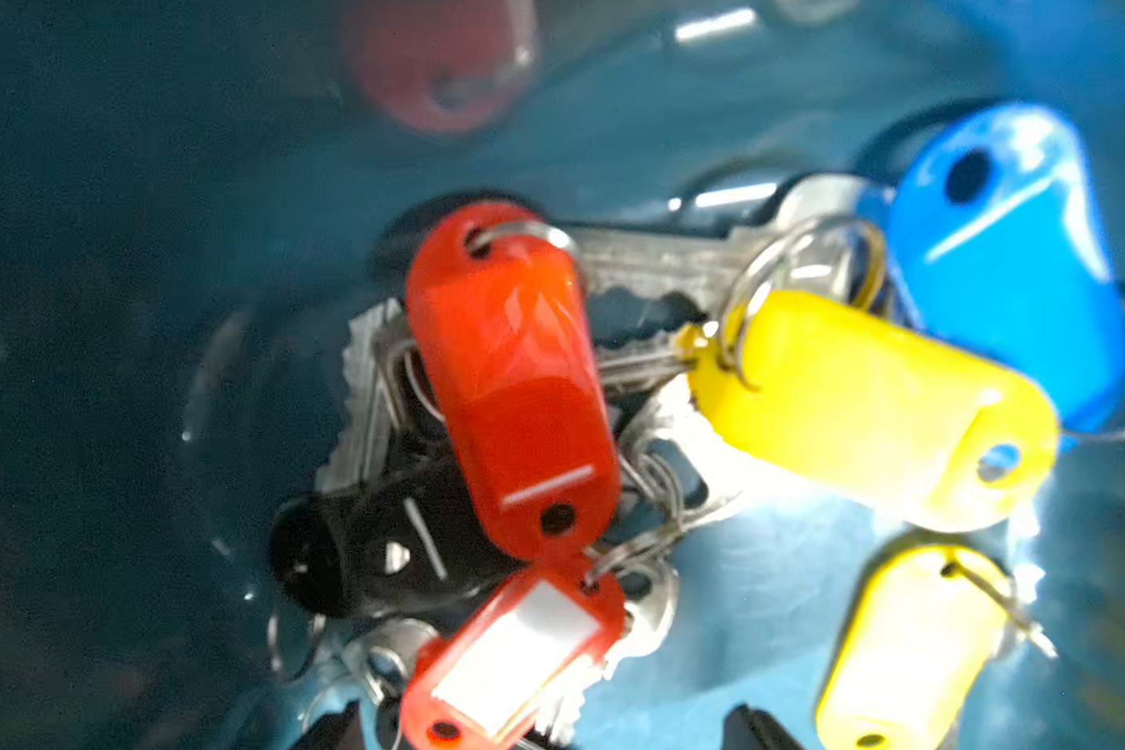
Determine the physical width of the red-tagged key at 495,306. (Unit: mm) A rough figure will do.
My estimate is 21 mm.
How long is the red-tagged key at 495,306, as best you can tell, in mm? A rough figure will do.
I'd say 47 mm.
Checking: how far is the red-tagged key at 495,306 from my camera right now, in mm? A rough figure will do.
Around 66 mm.
